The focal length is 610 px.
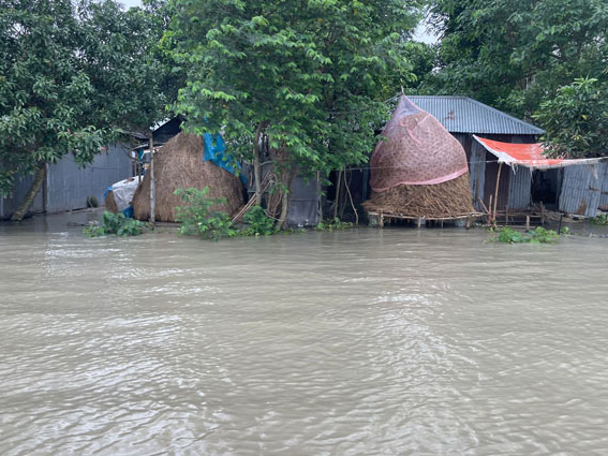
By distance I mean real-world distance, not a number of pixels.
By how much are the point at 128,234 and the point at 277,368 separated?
8.25m

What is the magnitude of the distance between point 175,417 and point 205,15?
8737mm

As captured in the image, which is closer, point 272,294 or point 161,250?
point 272,294

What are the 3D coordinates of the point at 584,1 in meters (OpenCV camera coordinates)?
(6.44, -5.19, 14.20)

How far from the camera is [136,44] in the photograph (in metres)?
13.4

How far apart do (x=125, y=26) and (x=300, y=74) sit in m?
4.79

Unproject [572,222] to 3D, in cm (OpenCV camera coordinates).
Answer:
(670, -13, 1549)

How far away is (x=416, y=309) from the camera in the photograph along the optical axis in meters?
5.09

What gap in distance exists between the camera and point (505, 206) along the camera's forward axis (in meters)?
15.7

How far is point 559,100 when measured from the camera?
38.3 feet

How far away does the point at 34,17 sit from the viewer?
11049 millimetres

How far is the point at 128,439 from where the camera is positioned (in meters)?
2.60

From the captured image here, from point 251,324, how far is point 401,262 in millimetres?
3807

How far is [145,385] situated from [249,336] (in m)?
1.09

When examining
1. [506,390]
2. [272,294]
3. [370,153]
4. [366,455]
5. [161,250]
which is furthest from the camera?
[370,153]

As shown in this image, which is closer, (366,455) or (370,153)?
(366,455)

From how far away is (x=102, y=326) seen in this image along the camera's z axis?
4.45 metres

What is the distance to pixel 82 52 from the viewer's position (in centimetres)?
1238

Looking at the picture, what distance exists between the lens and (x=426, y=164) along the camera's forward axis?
1286 centimetres

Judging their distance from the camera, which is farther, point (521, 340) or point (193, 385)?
point (521, 340)

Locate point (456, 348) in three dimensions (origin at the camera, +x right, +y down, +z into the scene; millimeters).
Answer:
(976, 770, 3957)

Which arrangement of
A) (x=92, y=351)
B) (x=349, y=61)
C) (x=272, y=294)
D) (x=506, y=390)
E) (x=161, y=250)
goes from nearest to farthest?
(x=506, y=390)
(x=92, y=351)
(x=272, y=294)
(x=161, y=250)
(x=349, y=61)

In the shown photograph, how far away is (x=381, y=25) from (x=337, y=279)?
24.6 feet
